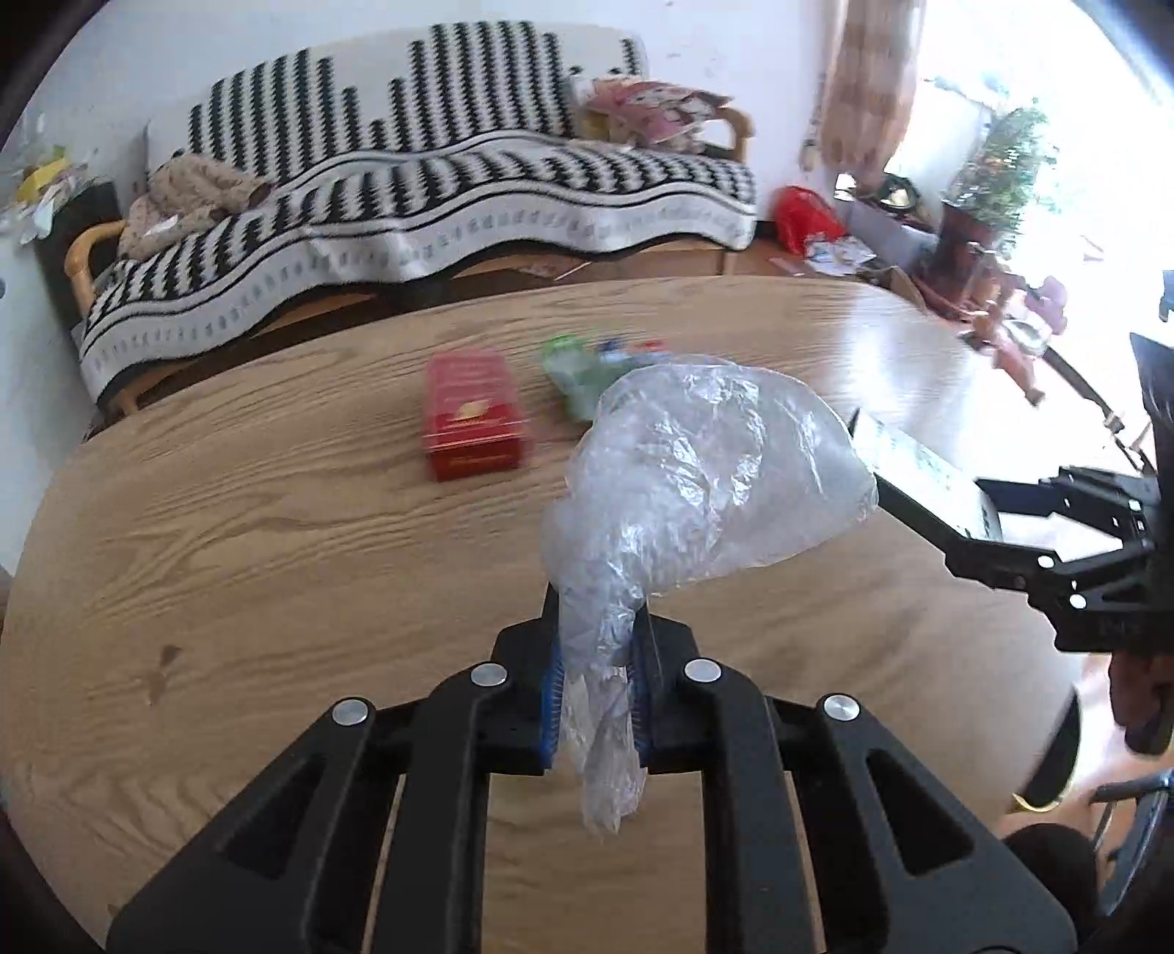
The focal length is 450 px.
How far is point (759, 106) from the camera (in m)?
1.432
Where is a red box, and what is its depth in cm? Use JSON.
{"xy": [475, 422], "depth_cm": 25.0}
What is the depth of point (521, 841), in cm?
13.4
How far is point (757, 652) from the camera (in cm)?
19.5
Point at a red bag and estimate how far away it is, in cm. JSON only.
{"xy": [805, 216], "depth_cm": 179.8}
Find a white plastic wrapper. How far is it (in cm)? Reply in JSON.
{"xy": [706, 468], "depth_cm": 9.9}
